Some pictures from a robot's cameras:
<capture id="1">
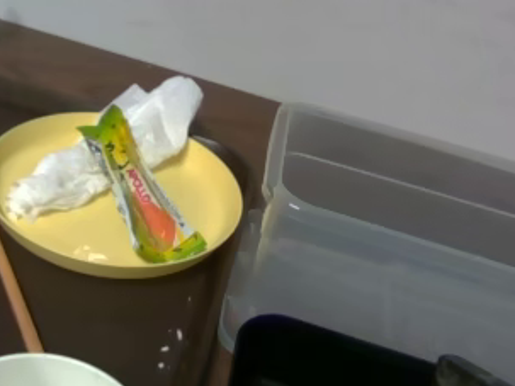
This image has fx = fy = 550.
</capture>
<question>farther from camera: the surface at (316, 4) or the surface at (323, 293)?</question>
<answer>surface at (316, 4)</answer>
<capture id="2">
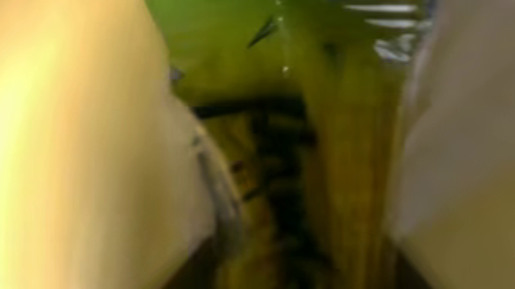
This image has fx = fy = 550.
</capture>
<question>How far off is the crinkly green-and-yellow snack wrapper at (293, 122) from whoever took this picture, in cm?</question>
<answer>7.8</answer>
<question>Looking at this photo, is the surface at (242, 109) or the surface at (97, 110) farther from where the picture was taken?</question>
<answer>surface at (97, 110)</answer>
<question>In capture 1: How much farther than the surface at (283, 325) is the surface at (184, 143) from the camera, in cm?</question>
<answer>14.9</answer>
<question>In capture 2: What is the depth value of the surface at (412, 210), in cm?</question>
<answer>9.9</answer>
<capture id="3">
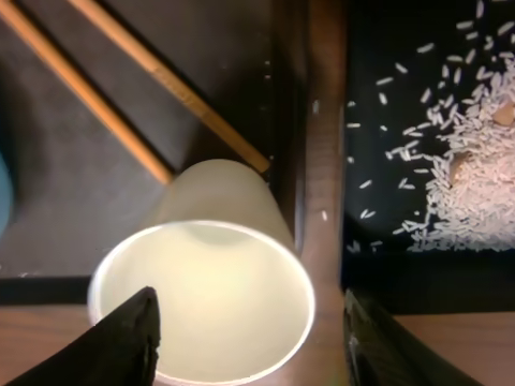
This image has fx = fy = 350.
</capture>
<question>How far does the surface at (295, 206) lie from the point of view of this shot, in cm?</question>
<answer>19.5</answer>
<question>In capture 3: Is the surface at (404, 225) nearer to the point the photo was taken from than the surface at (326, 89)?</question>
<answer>no</answer>
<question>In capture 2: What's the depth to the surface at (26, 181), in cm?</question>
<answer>10.4</answer>
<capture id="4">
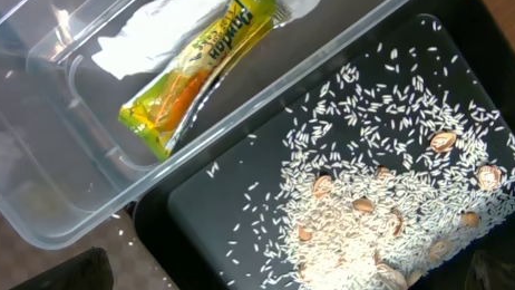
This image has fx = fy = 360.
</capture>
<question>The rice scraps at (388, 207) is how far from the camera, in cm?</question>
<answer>26.9</answer>
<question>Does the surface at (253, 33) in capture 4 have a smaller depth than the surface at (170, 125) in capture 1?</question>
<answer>yes</answer>
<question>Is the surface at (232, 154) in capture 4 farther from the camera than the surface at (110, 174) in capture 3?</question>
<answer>yes</answer>
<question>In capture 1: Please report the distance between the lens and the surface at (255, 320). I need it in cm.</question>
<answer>28.7</answer>
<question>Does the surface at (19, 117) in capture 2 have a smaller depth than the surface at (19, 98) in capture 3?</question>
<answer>yes</answer>
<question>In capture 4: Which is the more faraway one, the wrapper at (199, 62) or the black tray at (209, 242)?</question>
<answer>black tray</answer>
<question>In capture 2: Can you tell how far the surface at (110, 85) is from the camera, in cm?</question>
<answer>10.0</answer>
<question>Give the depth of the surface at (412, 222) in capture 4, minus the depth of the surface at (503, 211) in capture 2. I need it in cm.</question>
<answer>16.9</answer>
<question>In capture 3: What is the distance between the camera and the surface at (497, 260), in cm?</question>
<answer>20.3</answer>
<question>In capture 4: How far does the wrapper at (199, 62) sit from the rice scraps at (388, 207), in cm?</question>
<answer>17.4</answer>
